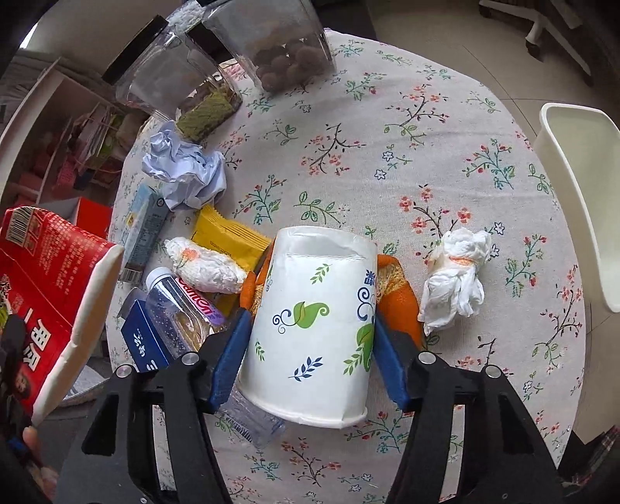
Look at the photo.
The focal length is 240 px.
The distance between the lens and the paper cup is 8.9 cm.
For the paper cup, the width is 5.3 cm.
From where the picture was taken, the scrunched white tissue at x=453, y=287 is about 10.7 cm away.
